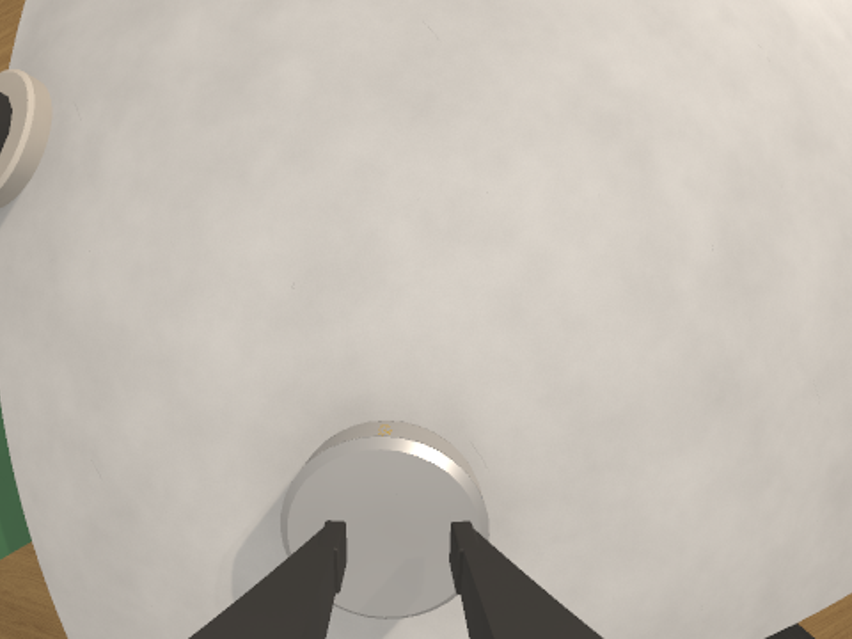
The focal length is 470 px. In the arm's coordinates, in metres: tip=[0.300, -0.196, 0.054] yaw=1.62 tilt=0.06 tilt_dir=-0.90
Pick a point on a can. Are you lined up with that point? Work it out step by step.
Can: pixel (387, 513)
Spot straight below the gripper: (400, 526)
Gap right in the image ~ -0.005 m
Gap up in the image ~ 0.005 m
Image right, in the arm's axes = (cos(yaw), sin(yaw)) = (cos(1.62), sin(1.62)) = (-0.049, 0.999)
Image up, in the arm's axes = (-sin(yaw), cos(yaw)) = (-0.999, -0.049)
Move = gap right * image right + gap up * image up = -0.005 * (-0.049, 0.999) + 0.005 * (-0.999, -0.049) = (-0.005, -0.005) m
Target = tip + move = (0.300, -0.196) + (-0.005, -0.005) = (0.295, -0.201) m
Distance to move = sqrt((-0.005)**2 + (-0.005)**2) = 0.007 m
Lined up (within 0.02 m)? 0.007 < 0.02, so yes
